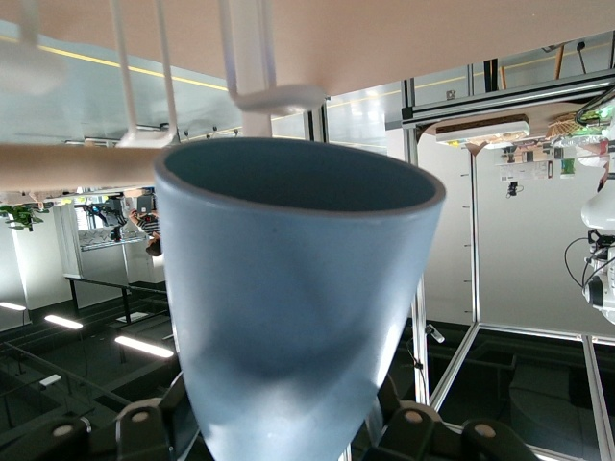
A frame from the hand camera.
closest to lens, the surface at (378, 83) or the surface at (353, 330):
the surface at (353, 330)
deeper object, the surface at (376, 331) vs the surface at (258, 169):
the surface at (258, 169)
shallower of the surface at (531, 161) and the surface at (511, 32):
the surface at (511, 32)
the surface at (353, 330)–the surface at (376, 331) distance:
0.3 inches
